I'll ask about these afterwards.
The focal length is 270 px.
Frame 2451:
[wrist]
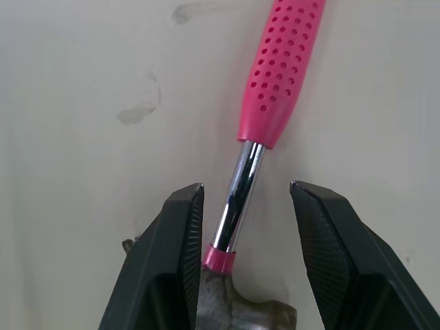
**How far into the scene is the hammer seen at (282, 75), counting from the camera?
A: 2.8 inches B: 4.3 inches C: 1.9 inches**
B

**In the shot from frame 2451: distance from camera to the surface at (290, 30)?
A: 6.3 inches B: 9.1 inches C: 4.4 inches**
C

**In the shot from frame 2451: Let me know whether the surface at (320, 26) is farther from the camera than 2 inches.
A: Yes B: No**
A

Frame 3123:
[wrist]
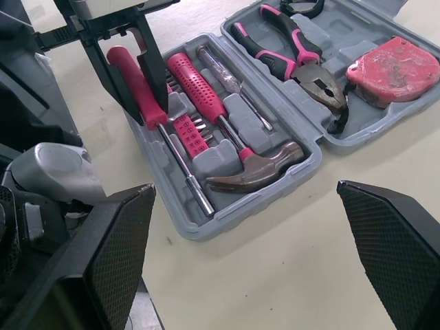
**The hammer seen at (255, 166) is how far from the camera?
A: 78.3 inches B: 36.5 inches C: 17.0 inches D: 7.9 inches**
D

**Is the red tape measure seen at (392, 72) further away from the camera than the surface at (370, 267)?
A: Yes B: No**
A

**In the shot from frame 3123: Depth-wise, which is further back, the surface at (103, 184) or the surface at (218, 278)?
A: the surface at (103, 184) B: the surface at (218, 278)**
A

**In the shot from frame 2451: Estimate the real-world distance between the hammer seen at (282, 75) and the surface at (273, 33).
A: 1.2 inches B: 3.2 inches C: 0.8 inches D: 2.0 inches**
C

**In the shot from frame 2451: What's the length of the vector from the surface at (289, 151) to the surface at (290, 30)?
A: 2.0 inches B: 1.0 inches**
A

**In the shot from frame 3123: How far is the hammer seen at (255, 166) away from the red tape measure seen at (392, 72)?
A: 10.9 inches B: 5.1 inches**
B

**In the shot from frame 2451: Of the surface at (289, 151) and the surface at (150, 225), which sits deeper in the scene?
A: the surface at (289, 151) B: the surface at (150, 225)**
A

